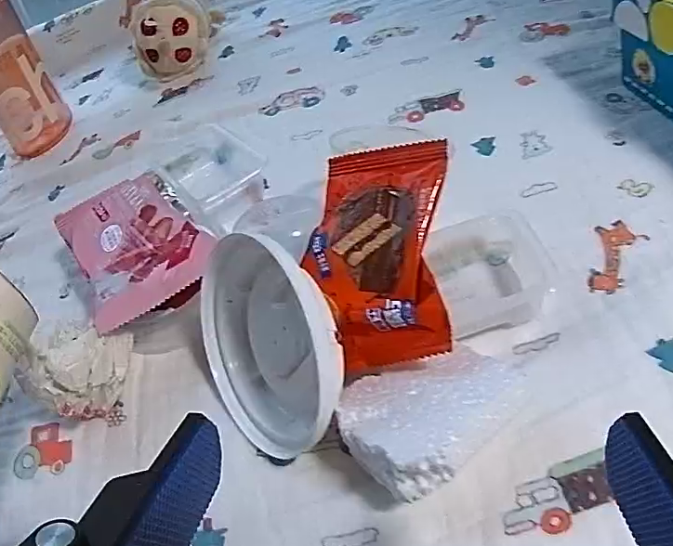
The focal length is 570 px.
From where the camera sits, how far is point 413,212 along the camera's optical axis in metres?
0.240

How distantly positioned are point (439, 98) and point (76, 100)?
1.371 ft

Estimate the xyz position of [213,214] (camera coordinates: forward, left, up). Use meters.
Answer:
(0.369, 0.081, 0.038)

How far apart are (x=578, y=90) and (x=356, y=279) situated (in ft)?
0.802

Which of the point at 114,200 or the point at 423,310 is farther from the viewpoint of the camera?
the point at 114,200

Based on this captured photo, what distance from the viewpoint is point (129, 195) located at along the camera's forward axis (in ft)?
1.111

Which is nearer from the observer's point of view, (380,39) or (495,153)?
(495,153)

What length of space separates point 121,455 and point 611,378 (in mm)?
234

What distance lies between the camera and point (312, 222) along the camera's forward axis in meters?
0.340

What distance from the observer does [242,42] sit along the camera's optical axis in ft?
1.815

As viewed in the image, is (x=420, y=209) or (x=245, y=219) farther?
(x=245, y=219)

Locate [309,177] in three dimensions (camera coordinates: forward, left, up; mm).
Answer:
(370, 18, 62)

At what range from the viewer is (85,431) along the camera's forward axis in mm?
279

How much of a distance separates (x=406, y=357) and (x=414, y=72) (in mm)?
284

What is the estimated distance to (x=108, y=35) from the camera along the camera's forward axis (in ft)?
2.138

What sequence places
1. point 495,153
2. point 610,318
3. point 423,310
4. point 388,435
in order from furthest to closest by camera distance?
point 495,153, point 610,318, point 423,310, point 388,435

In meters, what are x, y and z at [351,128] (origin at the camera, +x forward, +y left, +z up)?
(0.396, -0.010, 0.102)

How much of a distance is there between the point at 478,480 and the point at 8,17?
0.537 meters

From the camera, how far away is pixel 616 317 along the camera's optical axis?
0.786 feet

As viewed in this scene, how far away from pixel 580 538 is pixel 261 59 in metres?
0.475

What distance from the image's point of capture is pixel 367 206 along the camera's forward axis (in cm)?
24.9

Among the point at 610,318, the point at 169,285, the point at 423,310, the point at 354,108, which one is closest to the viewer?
the point at 423,310

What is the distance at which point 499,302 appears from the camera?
0.868 ft
